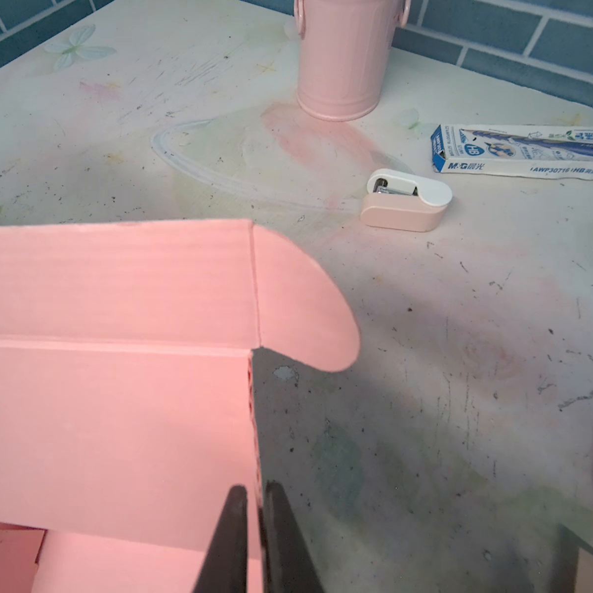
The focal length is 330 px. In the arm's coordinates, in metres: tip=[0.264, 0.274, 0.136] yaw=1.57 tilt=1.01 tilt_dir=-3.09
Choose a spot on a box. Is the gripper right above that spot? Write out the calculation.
Box: at (517, 151)
Spot straight below the gripper: (266, 513)
Gap right in the image ≈ 0.236 m
Gap up in the image ≈ 0.263 m
Image right, in the arm's axes = (cos(yaw), sin(yaw)) = (cos(1.57), sin(1.57)) = (0.001, 1.000)
Image up, in the arm's axes = (-sin(yaw), cos(yaw)) = (-1.000, 0.001)
Move = gap right × image right + gap up × image up = 0.236 × (0.001, 1.000) + 0.263 × (-1.000, 0.001) = (-0.263, 0.236) m
New position = tip + move = (0.264, 0.274) + (-0.263, 0.236) = (0.001, 0.510) m
Distance to move = √((-0.263)² + 0.236²) = 0.353 m
Lined up (within 0.02 m)? 0.353 ≥ 0.02, so no
